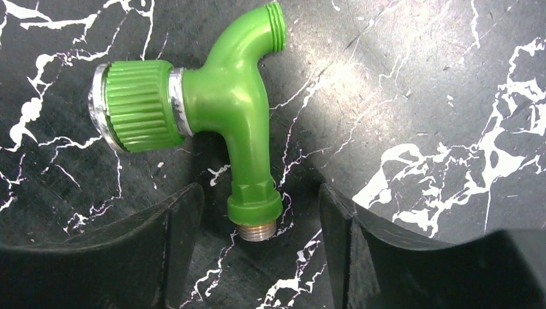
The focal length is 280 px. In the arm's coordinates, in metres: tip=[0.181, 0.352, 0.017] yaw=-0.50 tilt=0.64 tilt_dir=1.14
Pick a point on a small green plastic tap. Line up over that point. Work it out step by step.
Small green plastic tap: pixel (156, 102)
Where the gripper would land: (258, 190)
Gap right in the picture ≈ -0.035 m
Gap up in the picture ≈ 0.048 m
Picture right, in the arm's axes = (cos(yaw), sin(yaw)) = (cos(-0.50), sin(-0.50)) = (0.878, -0.479)
Picture up, in the arm's axes = (-sin(yaw), cos(yaw)) = (0.479, 0.878)
Move = gap right × picture right + gap up × picture up = -0.035 × (0.878, -0.479) + 0.048 × (0.479, 0.878) = (-0.008, 0.059) m
New position = tip + move = (0.181, 0.352) + (-0.008, 0.059) = (0.173, 0.411) m
Length of the move = √((-0.008)² + 0.059²) = 0.060 m
Lined up before moving (within 0.02 m)? 0.060 ≥ 0.02, so no
